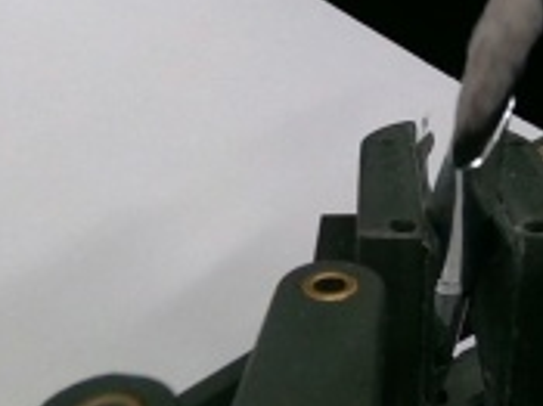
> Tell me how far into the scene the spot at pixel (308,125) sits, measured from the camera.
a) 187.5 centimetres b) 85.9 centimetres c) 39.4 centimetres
c) 39.4 centimetres
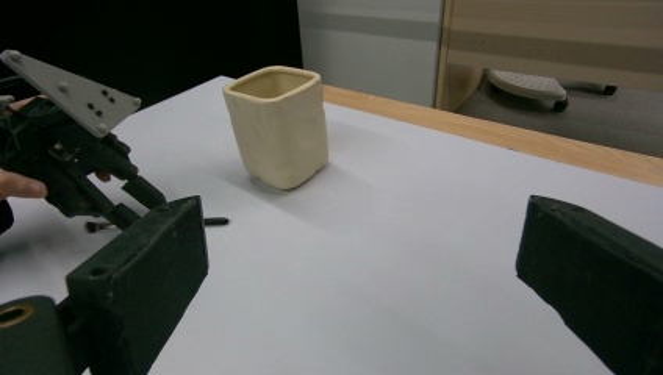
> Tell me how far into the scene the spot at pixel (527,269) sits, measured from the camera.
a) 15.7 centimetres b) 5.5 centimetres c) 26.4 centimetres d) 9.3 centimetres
d) 9.3 centimetres
